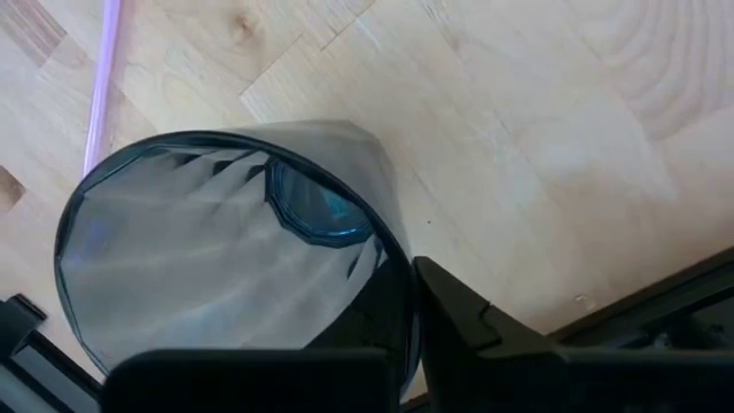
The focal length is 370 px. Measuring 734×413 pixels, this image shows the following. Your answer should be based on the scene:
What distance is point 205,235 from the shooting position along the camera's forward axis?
137mm

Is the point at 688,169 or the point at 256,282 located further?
the point at 688,169

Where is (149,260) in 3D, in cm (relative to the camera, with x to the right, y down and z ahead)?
(-7.0, 1.7, 11.6)

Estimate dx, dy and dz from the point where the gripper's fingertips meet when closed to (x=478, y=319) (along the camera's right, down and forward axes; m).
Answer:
(0.009, 0.002, -0.042)

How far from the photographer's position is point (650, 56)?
0.520 ft

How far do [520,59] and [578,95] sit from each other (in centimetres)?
3.2

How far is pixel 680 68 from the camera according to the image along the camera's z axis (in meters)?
0.159

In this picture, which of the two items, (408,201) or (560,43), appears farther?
(408,201)

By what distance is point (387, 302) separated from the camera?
0.244ft

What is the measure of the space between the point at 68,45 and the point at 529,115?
23.3 centimetres

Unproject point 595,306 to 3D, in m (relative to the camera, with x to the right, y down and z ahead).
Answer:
(0.127, 0.055, 0.206)

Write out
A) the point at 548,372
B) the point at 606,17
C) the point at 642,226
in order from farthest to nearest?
the point at 642,226 → the point at 606,17 → the point at 548,372

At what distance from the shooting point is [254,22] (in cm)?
17.3

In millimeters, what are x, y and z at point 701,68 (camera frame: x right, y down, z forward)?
(142, -60, 158)

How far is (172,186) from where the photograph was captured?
12.1 cm

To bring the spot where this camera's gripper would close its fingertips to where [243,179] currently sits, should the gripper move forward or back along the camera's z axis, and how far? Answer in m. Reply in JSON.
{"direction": "forward", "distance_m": 0.047}

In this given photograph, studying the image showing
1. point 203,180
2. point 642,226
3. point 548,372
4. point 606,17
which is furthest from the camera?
point 642,226

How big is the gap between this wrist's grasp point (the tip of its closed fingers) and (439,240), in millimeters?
98

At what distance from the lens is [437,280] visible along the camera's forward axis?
0.087m

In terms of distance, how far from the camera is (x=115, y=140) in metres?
0.204

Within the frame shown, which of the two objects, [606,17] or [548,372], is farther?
[606,17]

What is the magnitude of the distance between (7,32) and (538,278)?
0.308 m

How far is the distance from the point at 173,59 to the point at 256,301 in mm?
130

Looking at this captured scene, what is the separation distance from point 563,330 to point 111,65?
0.285 meters

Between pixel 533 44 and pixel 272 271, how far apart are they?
151mm

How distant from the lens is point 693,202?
0.179 metres

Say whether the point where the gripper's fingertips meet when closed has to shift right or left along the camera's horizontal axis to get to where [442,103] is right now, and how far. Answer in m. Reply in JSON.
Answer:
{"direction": "right", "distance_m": 0.024}
